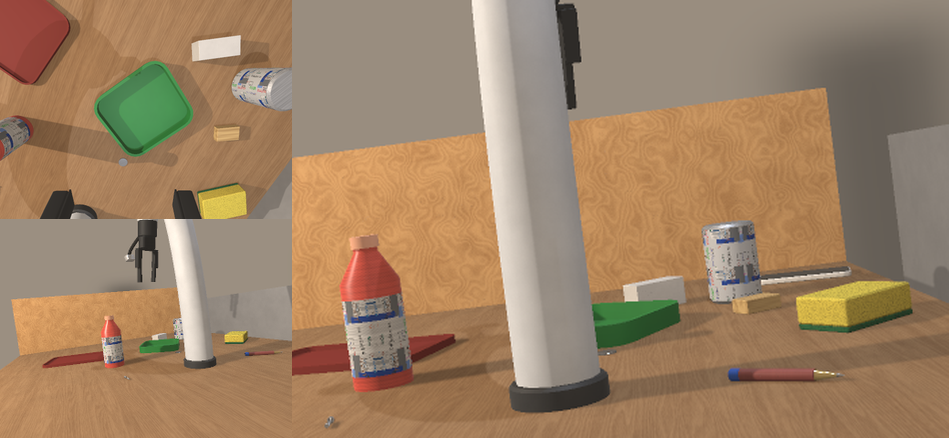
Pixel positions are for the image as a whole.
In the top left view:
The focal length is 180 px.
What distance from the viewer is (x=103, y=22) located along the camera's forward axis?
353mm

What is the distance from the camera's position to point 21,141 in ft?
1.111

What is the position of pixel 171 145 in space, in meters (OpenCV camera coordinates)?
(0.060, 0.087, 0.427)

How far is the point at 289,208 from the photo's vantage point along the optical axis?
0.516 m

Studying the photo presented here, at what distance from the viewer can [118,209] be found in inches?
17.76

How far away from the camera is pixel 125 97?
0.387m

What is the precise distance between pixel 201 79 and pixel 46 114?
13.82 inches

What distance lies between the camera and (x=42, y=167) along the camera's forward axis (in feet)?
1.322

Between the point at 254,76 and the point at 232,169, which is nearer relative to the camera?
the point at 254,76

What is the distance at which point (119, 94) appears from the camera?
1.259 ft

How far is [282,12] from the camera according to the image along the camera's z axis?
0.389 meters

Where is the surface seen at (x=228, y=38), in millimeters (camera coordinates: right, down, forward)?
(156, -134, 349)

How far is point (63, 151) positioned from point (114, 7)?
1.076 ft

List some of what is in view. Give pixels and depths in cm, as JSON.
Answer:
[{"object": "can", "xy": [271, 87], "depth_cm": 30.4}, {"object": "block", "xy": [216, 48], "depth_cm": 35.0}, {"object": "sponge", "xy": [222, 203], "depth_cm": 43.7}, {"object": "tray", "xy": [144, 109], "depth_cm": 39.7}, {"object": "coin", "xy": [123, 162], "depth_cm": 42.1}]

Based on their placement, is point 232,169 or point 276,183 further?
point 276,183

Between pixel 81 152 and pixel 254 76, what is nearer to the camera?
pixel 254 76

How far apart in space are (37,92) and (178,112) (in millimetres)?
311

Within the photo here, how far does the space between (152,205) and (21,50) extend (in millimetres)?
472
